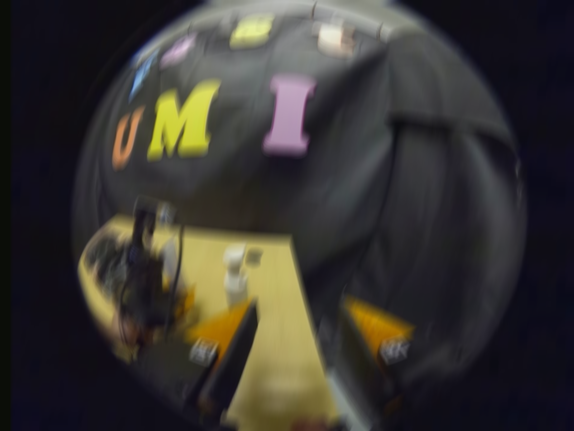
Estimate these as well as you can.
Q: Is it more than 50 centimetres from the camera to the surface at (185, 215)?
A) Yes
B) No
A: A
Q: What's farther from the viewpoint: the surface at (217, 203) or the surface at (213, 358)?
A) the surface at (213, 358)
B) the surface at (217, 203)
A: B
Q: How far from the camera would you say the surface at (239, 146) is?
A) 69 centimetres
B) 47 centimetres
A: A
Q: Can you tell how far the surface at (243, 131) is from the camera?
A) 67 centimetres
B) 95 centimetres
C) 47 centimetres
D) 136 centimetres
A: A
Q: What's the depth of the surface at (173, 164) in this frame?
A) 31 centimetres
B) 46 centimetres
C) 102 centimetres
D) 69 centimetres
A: D
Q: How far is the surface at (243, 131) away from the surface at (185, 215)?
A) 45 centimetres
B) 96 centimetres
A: A
